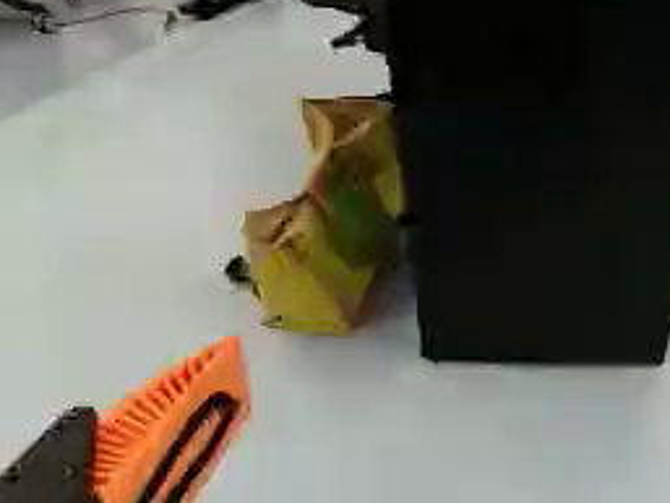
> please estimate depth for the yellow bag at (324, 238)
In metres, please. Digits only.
1.21
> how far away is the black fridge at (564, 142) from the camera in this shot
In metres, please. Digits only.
0.79
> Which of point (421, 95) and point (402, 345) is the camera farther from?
point (402, 345)
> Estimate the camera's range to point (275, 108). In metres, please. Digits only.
1.95
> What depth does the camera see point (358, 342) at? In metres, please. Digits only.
1.24
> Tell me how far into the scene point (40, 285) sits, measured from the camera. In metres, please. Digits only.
1.52
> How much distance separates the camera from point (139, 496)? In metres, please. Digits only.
0.14
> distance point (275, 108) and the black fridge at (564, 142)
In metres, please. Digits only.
1.29
